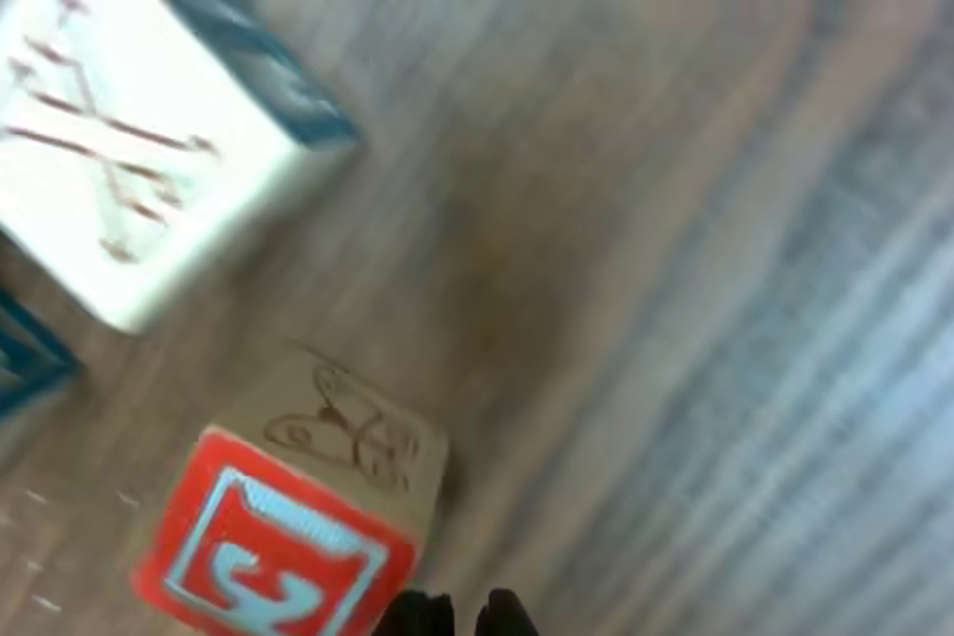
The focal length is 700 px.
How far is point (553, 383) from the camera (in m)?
0.105
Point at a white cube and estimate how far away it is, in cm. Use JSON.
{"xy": [131, 126], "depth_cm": 6.8}
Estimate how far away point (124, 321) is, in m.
0.076
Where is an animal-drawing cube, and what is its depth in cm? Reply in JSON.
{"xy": [297, 519], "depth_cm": 8.5}
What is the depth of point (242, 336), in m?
0.108
